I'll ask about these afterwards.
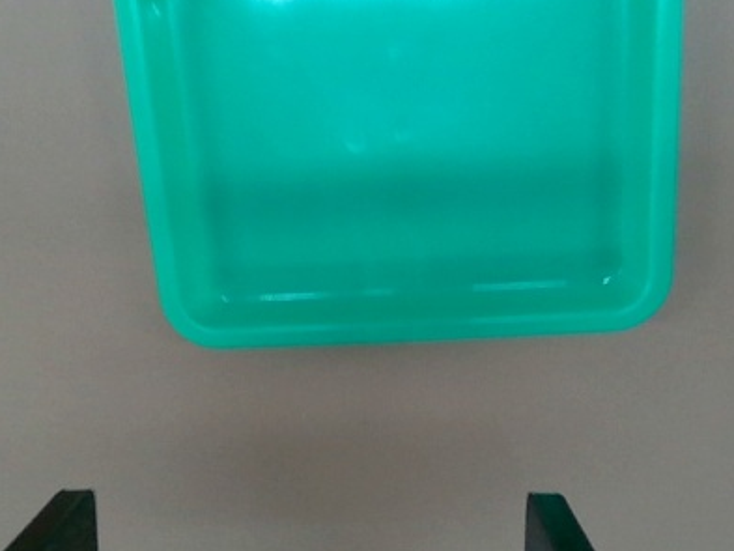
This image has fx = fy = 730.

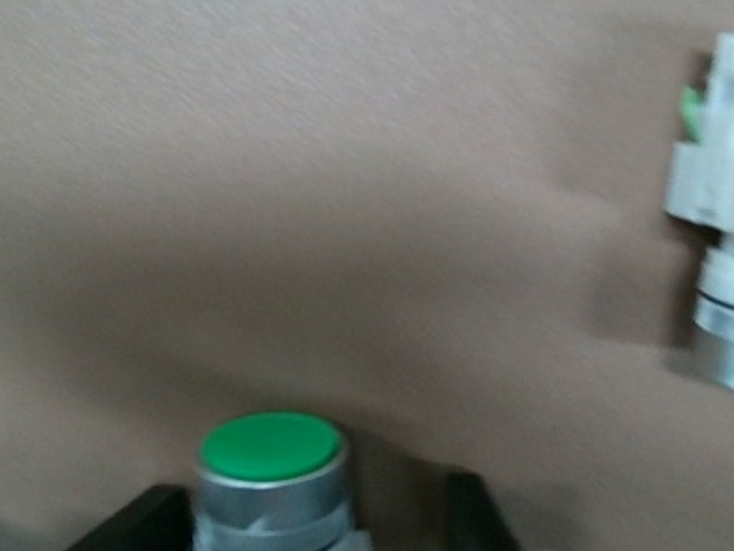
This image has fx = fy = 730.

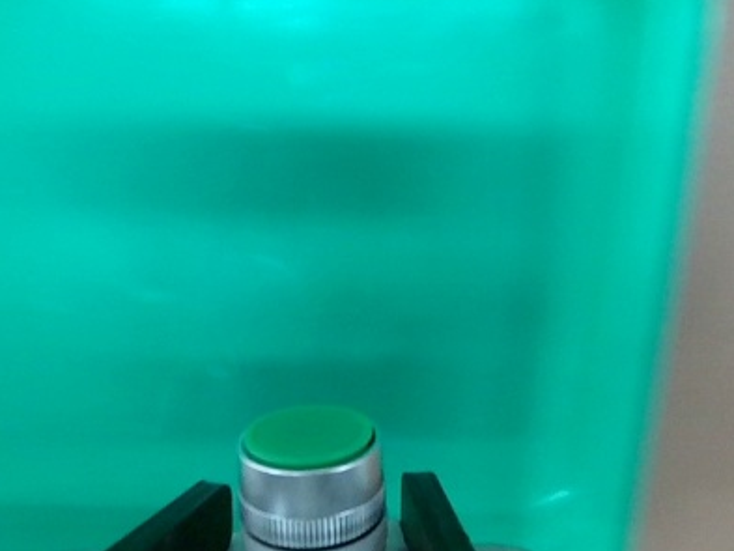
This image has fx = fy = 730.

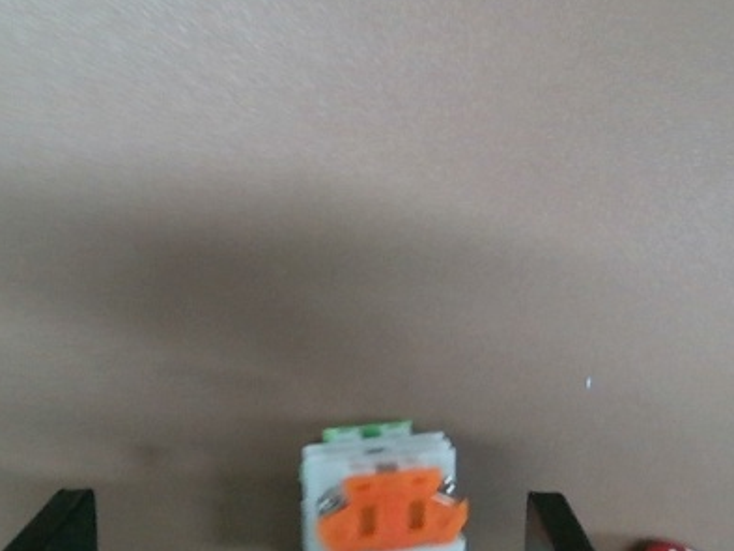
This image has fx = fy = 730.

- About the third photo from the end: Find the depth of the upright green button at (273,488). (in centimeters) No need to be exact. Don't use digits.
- twelve centimetres
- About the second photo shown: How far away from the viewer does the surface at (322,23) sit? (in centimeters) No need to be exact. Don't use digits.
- thirteen centimetres
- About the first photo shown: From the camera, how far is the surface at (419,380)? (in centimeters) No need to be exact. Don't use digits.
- fifty-two centimetres
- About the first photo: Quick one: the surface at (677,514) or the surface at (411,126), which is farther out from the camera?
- the surface at (677,514)
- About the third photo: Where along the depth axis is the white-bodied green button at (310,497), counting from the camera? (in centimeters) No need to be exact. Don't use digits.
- twelve centimetres
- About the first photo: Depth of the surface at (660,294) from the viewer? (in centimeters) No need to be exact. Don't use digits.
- forty-six centimetres
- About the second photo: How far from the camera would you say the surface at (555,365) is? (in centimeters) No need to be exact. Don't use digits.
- fifteen centimetres
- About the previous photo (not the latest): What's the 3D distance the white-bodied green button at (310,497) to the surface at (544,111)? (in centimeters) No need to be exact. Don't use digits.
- sixteen centimetres
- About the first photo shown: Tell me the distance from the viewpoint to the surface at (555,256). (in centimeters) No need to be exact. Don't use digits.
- forty-nine centimetres
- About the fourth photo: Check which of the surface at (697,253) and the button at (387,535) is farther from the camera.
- the surface at (697,253)
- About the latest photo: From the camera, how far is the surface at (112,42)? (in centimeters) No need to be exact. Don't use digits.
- sixteen centimetres
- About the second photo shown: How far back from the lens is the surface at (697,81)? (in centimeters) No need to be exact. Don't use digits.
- fourteen centimetres
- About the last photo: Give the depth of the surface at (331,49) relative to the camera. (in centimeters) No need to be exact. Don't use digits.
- seventeen centimetres
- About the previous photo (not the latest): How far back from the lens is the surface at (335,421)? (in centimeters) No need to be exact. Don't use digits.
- fourteen centimetres
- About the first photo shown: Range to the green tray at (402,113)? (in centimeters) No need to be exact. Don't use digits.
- forty-six centimetres
